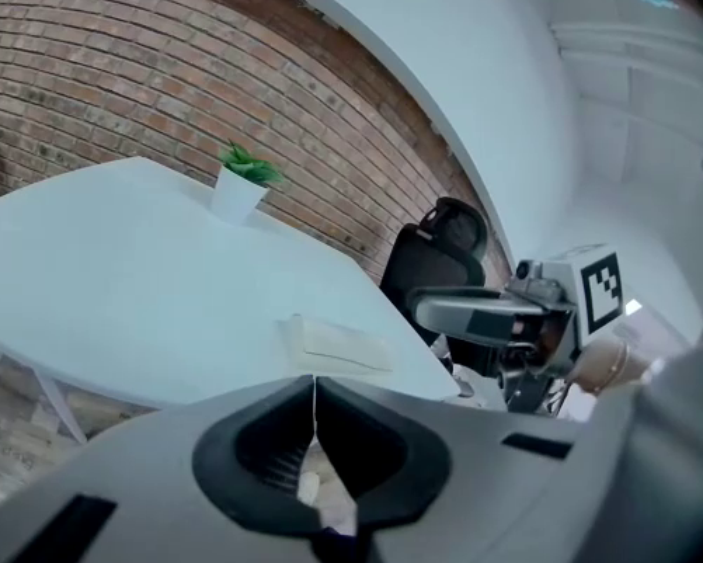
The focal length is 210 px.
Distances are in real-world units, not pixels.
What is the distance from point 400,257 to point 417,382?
66.7 centimetres

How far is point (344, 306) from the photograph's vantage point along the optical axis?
41.1cm

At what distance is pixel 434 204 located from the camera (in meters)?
1.116

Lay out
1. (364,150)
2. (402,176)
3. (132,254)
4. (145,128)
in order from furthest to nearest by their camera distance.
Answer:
(402,176)
(364,150)
(145,128)
(132,254)

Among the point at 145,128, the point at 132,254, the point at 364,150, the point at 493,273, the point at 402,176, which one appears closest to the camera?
the point at 132,254

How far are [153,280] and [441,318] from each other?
0.266 m

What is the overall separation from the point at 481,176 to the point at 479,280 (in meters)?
0.729

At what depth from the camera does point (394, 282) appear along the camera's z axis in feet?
3.084

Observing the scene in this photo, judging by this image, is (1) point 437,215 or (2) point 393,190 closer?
(1) point 437,215

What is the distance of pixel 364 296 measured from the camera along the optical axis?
54.1 centimetres

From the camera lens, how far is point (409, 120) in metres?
0.779

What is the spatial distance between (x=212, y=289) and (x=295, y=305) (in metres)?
0.122

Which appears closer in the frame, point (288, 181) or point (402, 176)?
point (288, 181)

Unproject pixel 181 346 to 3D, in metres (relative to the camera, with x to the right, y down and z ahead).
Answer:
(-0.135, 0.055, 0.135)

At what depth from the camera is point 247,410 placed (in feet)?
0.216

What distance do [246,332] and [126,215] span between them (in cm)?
24.2

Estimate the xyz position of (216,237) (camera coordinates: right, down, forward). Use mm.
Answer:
(-223, -73, 304)

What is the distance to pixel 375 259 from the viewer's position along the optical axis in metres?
1.146

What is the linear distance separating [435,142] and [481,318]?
1071 mm

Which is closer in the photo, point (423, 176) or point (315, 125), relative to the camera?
point (315, 125)

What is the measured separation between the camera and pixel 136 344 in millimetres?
106

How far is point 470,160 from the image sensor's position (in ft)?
2.923

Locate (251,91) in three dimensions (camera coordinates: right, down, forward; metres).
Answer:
(-0.296, -0.614, 0.487)
